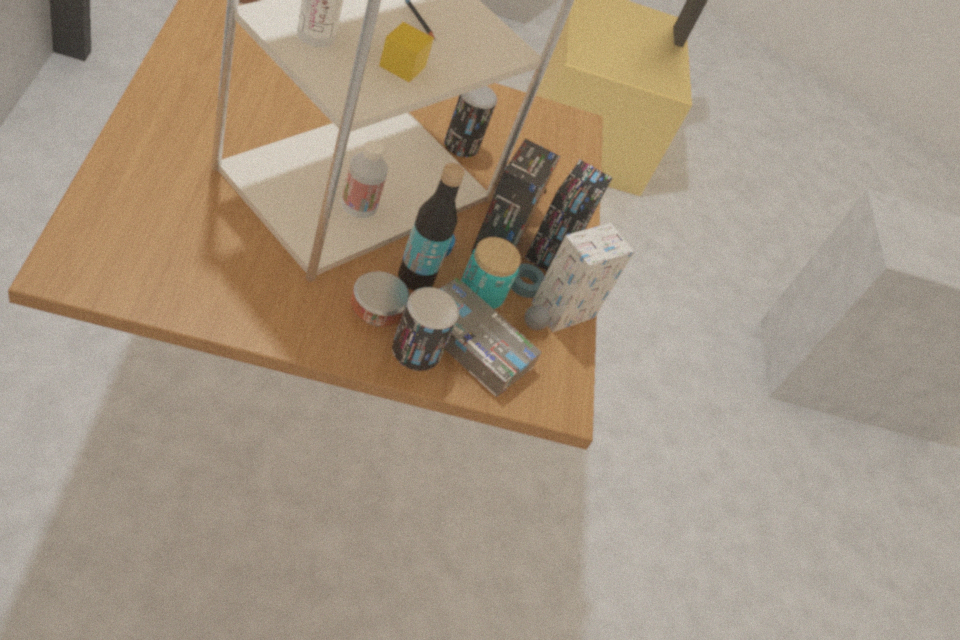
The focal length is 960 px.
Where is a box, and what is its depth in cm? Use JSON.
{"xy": [487, 342], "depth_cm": 141.2}
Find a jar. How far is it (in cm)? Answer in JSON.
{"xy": [492, 270], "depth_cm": 143.4}
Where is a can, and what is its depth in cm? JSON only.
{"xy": [379, 298], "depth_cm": 141.2}
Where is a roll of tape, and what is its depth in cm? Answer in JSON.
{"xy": [525, 287], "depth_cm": 153.4}
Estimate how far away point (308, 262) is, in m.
1.445
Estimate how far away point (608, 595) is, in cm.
221.3
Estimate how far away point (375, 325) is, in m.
1.417
